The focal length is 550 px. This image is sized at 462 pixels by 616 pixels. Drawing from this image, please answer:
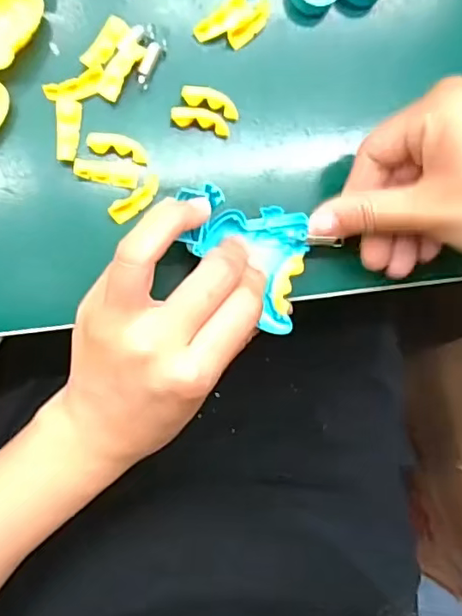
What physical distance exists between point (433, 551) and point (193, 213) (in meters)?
0.62

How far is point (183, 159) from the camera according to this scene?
0.28 metres

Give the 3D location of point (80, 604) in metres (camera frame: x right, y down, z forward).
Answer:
(-0.090, 0.176, 0.324)

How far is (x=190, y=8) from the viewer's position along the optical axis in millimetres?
277

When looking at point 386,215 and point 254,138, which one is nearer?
point 386,215

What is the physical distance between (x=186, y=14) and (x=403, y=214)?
0.488 feet

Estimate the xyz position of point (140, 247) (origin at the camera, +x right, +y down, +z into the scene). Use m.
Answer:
(-0.037, -0.024, 0.220)

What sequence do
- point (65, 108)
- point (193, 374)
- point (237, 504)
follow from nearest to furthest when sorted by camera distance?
1. point (193, 374)
2. point (65, 108)
3. point (237, 504)

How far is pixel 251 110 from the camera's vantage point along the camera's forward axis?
0.931 feet

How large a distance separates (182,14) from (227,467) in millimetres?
275

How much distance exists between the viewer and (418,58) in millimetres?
490

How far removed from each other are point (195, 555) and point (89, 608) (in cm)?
6.8

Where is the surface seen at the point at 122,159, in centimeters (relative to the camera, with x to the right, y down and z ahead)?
(-5.4, -7.3, 26.8)

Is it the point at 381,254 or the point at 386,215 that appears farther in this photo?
the point at 381,254

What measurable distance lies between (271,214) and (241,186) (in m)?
0.02

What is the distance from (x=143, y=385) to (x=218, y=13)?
18.5cm

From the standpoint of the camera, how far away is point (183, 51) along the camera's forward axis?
27.5 centimetres

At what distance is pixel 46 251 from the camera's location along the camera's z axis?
0.28m

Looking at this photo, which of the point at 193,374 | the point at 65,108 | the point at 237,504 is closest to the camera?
the point at 193,374

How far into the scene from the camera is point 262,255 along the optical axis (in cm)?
27.4

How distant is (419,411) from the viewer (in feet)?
2.07

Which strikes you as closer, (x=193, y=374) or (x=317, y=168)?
(x=193, y=374)

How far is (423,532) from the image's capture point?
2.256 feet
